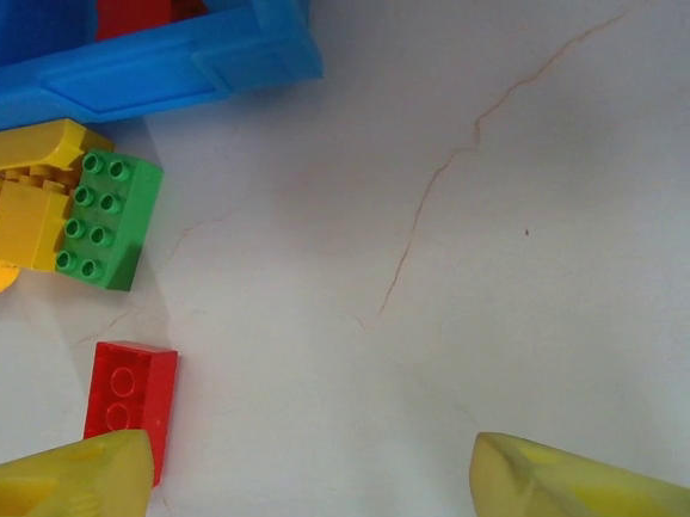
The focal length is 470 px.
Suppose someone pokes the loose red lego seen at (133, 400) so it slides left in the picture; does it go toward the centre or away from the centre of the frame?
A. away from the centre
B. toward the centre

A. away from the centre

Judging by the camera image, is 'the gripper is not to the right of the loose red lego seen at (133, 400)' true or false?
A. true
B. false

B. false

